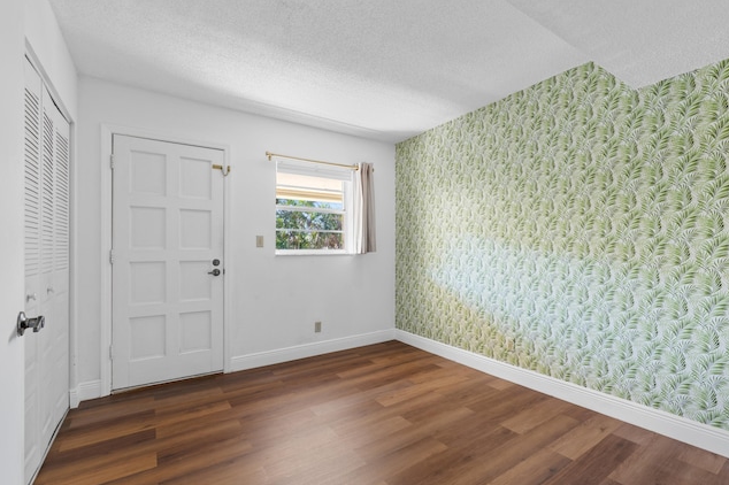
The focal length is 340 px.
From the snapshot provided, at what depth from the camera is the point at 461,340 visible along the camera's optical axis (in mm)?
3612

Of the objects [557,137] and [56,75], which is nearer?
[56,75]

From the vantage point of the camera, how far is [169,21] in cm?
208

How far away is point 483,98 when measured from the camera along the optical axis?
3.20 m

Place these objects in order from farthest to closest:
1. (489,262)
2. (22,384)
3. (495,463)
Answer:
1. (489,262)
2. (495,463)
3. (22,384)

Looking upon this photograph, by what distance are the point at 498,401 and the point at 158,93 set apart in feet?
12.6

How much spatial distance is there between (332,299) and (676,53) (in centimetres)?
341

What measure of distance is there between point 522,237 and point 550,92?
3.99ft

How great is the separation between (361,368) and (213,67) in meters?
2.92

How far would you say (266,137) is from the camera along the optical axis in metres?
3.54

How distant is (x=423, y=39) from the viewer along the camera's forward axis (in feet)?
7.50

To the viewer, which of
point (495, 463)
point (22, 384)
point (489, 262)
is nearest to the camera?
point (22, 384)

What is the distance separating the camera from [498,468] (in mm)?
1916

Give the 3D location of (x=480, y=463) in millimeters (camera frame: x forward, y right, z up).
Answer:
(1954, 656, -1257)

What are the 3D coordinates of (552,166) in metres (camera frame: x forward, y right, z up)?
(2.83, 1.55, 0.63)

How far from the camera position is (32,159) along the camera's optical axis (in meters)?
1.78

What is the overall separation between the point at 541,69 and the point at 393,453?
115 inches

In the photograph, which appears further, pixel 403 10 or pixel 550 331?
pixel 550 331

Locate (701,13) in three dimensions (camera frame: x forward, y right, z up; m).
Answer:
(1.61, 1.58, 1.08)

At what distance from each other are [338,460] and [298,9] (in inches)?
103

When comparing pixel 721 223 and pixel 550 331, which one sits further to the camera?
pixel 550 331

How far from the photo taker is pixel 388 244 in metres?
4.46

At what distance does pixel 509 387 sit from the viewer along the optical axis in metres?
2.97
